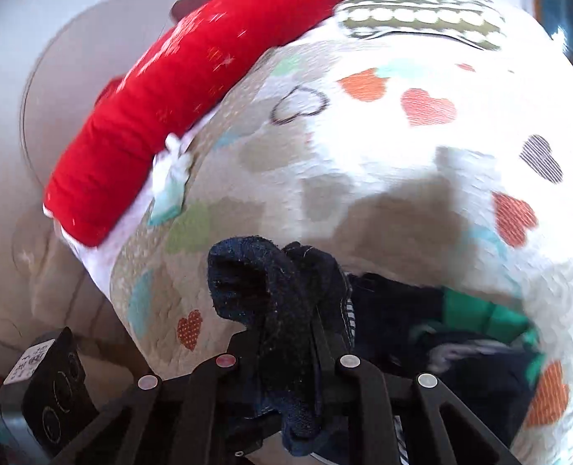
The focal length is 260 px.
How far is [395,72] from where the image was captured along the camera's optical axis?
327mm

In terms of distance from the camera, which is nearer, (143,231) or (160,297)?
(160,297)

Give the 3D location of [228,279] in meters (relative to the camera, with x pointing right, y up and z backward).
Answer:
(-0.030, -0.025, -0.131)

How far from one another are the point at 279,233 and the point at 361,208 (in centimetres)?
9.0

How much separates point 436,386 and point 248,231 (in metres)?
0.25

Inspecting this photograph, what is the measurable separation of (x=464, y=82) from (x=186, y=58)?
0.52 m

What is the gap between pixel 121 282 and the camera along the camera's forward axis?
33.9 centimetres

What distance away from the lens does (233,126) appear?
0.42 metres

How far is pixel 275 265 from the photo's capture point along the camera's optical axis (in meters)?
0.12

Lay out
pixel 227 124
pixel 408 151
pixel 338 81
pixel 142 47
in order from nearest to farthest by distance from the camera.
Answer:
pixel 408 151 → pixel 338 81 → pixel 227 124 → pixel 142 47

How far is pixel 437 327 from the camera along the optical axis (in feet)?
0.49

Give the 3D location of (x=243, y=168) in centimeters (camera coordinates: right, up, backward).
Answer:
(-6.1, 9.1, -34.8)

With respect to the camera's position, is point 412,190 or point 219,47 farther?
point 219,47

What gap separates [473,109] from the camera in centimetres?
24.1

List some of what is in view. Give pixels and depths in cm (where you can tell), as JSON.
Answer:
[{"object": "pants", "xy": [272, 291]}, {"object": "small white-and-mint garment", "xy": [172, 187], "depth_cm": 38.9}, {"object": "long red bolster", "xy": [188, 96], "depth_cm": 46.5}, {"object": "spotted pillow", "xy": [421, 17]}]

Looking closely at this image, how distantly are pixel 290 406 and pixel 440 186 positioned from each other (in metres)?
0.23

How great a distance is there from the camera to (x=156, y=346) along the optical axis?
0.880ft

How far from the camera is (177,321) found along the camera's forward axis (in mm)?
273
